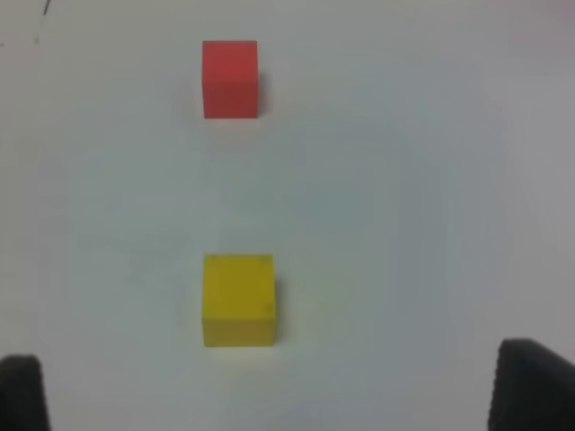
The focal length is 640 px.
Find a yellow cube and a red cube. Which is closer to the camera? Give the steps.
Yellow cube: pixel (237, 298), depth ≈ 34.7 cm
Red cube: pixel (229, 78), depth ≈ 44.0 cm
Depths: 34.7 < 44.0
Closer: yellow cube
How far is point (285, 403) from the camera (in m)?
0.352
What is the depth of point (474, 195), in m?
0.438
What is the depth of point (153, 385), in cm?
35.6
